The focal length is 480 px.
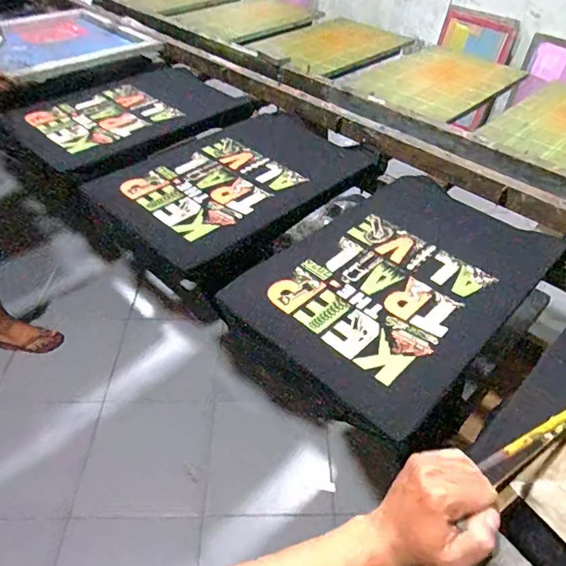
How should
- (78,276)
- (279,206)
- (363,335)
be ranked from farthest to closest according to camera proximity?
(78,276) → (279,206) → (363,335)

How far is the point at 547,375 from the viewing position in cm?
75.6

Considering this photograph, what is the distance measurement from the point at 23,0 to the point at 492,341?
2582mm

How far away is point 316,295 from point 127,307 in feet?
4.795

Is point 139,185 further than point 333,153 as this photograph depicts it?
No

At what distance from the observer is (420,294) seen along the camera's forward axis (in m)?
0.874

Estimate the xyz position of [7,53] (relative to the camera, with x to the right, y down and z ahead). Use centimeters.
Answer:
(-78.1, -65.1, 135.7)

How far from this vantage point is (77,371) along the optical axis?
2072mm

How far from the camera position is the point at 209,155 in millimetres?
1229

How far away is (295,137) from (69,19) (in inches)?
43.06

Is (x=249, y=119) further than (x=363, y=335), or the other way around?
(x=249, y=119)

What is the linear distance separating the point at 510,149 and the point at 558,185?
154 millimetres

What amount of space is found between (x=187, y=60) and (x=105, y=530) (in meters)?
1.579

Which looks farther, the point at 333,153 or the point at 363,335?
the point at 333,153

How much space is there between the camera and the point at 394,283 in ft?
2.940

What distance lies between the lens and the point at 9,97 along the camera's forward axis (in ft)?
4.472

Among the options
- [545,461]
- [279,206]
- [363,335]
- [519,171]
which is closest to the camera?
[545,461]

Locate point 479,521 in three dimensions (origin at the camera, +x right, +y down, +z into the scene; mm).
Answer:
(157, 191, 383)

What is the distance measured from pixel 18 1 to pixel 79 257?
4.283 feet

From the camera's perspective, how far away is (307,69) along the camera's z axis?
1542 mm

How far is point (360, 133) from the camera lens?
132.1 centimetres

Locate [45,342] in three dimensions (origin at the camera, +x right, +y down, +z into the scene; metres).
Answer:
(-0.968, 0.241, 1.971)

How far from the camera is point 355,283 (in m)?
0.890
